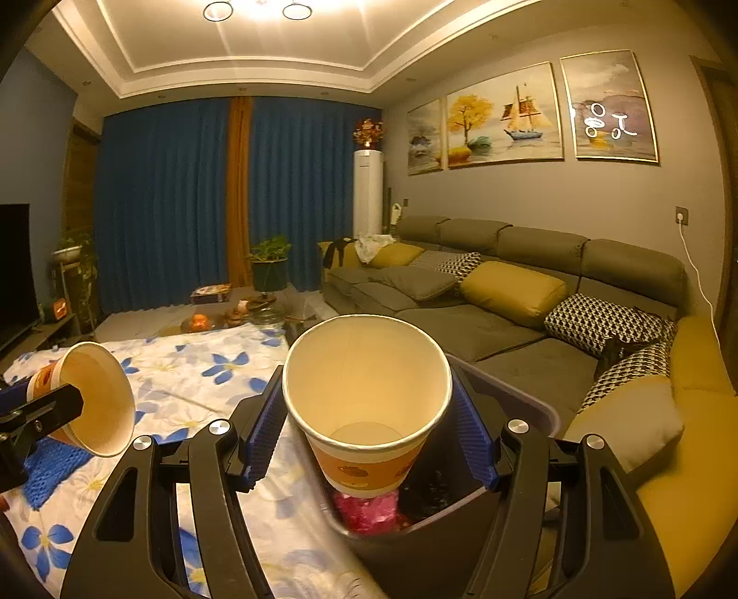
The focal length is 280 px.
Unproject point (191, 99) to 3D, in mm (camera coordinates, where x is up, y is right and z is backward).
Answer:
(2294, -1998, -2158)

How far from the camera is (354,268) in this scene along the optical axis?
2.618 metres

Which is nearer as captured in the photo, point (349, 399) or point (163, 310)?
point (349, 399)

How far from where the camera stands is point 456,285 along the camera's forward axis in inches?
68.52

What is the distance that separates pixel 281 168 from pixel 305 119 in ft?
2.286

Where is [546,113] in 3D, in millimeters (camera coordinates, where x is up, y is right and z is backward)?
(1270, 1207, -1320)

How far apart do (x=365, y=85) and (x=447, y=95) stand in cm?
107.2

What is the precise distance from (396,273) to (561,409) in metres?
1.511

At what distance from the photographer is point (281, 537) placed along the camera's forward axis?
168 mm

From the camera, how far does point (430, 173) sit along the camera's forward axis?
258.7 centimetres

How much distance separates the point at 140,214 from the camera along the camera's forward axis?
2264 millimetres

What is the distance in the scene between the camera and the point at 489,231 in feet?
5.984

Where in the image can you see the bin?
(438, 543)

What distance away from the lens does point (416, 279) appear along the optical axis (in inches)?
72.13

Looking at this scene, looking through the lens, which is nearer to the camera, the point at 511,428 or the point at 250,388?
the point at 511,428

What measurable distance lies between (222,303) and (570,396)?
1727 millimetres

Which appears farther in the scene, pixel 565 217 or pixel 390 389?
pixel 565 217

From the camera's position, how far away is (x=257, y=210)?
9.516 ft

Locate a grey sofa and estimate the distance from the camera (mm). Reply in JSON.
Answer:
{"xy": [507, 322], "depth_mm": 1358}
